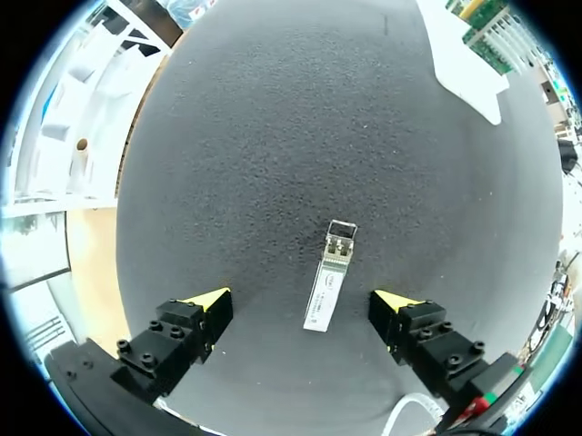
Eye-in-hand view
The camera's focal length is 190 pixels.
Looking through the camera, the optical module is about 10 centimeters away.
